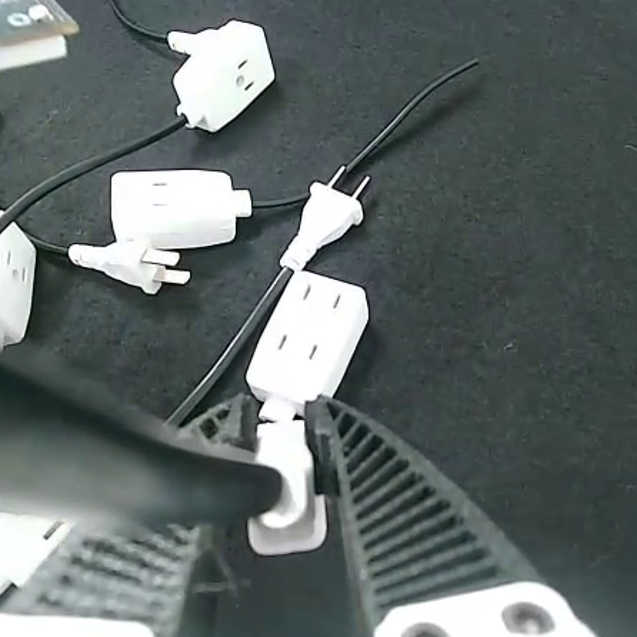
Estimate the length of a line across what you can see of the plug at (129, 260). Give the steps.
True size ~ 1.8 cm
Endpoints: (122, 282), (136, 241)
Apparent size = sqrt((136 - 122)**2 + (282 - 241)**2) = 43 px
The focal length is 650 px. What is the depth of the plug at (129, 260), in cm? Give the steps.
Distance = focal length * true size / apparent size = 650 * 1.8 / 43 = 27.2 cm
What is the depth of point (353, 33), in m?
0.34
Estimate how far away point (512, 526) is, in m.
0.21
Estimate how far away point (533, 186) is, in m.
0.28
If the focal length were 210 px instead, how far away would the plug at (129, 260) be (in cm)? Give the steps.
Distance = focal length * true size / apparent size = 210 * 1.8 / 43 = 8.8 cm
